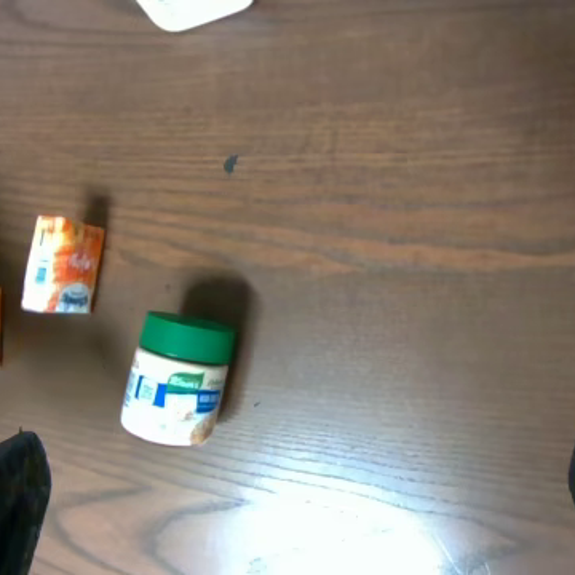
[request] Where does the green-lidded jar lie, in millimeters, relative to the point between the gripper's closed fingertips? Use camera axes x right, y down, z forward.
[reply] (-76, 5, 254)
